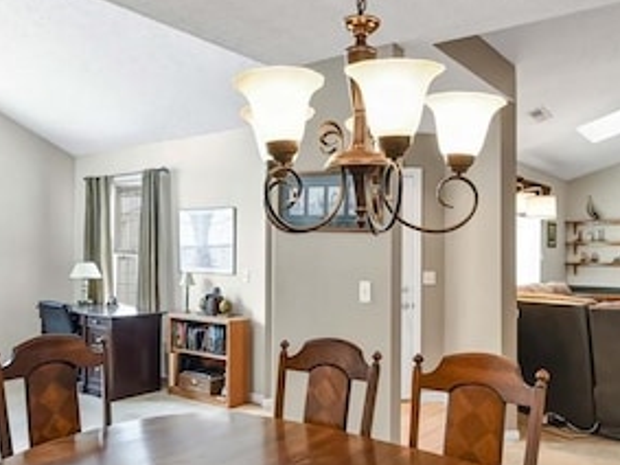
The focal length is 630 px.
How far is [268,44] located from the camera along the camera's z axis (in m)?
3.32

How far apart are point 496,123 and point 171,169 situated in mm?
3198

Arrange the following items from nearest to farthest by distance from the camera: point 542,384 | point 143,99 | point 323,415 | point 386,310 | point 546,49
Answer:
point 542,384, point 323,415, point 386,310, point 546,49, point 143,99

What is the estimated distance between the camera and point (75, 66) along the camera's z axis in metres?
5.22

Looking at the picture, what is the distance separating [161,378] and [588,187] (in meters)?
6.80

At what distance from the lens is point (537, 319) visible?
4.59 meters

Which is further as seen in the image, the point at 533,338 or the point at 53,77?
the point at 53,77

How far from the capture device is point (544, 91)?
5.08 meters

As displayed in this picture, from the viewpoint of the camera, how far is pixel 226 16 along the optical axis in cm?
294

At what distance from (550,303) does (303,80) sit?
3.59 metres

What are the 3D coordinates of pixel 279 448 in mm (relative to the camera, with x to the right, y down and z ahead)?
(-92, 667, 1936)

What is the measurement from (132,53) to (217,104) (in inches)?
30.3

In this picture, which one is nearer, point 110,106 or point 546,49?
point 546,49

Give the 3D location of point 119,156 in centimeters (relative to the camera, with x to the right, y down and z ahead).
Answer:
(-201, -80, 675)

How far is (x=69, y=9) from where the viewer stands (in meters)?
4.38

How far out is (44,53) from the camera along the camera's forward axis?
5135 mm

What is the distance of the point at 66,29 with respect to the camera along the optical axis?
4.66 metres

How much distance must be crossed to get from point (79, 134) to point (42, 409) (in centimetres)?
478

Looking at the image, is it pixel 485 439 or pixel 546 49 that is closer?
pixel 485 439

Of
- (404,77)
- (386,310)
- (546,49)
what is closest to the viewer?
(404,77)

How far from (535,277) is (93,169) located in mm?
5792

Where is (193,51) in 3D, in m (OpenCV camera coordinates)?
(-0.81, -1.28, 4.50)

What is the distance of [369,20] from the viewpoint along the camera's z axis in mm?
1572
